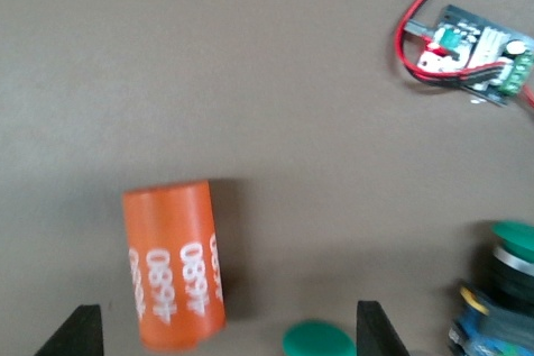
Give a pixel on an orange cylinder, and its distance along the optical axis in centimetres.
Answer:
(x=175, y=264), 21.2 cm
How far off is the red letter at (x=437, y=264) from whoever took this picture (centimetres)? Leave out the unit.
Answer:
can't see any red letter
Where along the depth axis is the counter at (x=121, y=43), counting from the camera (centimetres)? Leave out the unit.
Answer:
24.9
